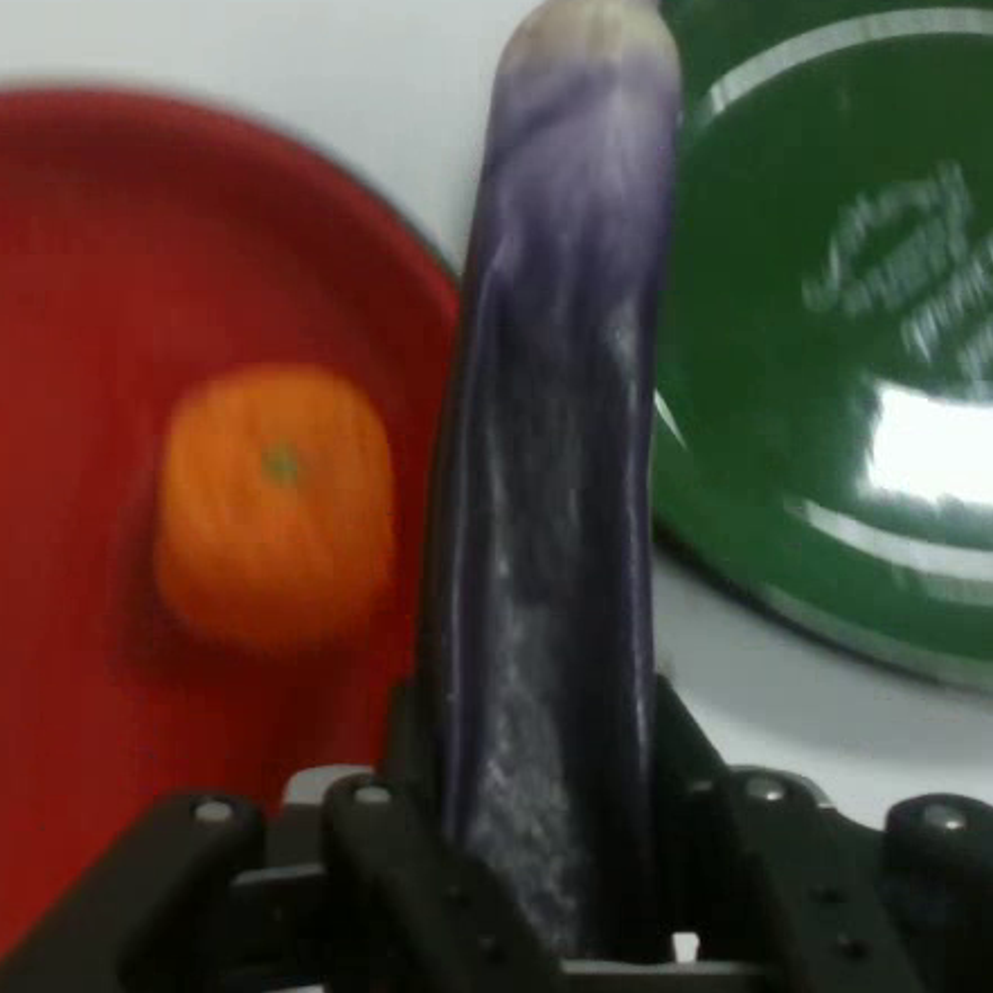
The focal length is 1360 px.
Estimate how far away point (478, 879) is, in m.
0.11
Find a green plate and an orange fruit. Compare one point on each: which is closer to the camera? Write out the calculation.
Green plate: at (836, 284), depth ≈ 33.5 cm
Orange fruit: at (273, 510), depth ≈ 27.9 cm
Depths: 27.9 < 33.5
Answer: orange fruit
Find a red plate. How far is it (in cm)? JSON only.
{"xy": [28, 262], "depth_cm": 36.0}
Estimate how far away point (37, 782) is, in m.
0.32
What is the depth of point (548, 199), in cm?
17.4
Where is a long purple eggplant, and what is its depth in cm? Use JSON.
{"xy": [557, 462], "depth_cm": 16.6}
